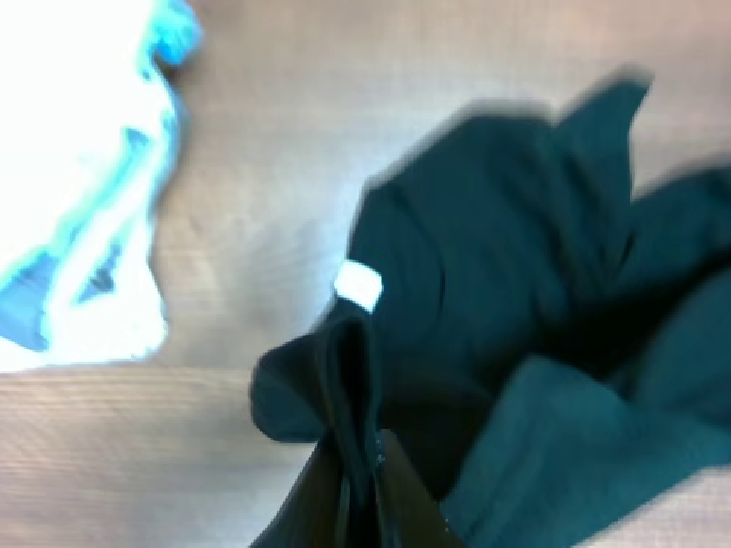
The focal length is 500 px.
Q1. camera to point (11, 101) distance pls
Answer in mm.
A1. The depth is 316 mm.

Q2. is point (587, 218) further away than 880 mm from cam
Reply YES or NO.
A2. NO.

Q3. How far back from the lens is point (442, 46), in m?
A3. Point (442, 46) sits about 0.445 m away.

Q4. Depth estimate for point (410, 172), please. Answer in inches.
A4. Estimated at 16.1 in.

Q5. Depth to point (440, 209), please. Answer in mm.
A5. About 407 mm.

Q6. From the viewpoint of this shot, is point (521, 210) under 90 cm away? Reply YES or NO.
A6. YES.

